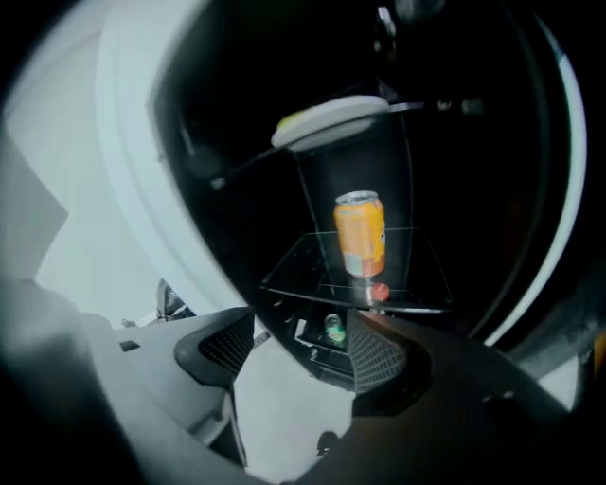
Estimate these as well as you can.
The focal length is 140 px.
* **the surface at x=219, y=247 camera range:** 8.4 in.
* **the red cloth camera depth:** No red cloth visible.
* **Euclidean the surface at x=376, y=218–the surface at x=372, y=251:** 1.8 in.
